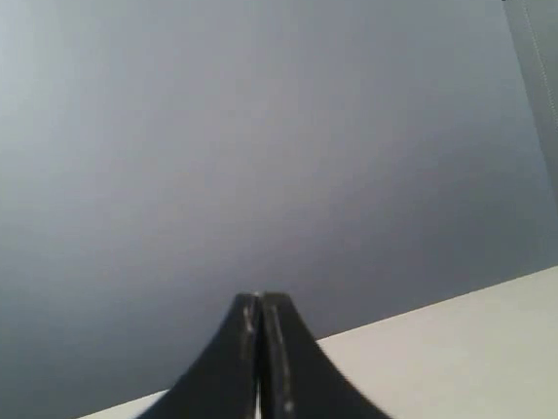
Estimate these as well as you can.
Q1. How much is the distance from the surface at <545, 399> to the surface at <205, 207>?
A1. approximately 64.0 cm

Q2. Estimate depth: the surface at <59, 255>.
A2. approximately 95.9 cm

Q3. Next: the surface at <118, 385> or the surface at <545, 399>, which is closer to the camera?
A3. the surface at <545, 399>

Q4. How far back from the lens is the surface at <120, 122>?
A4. approximately 90.3 cm

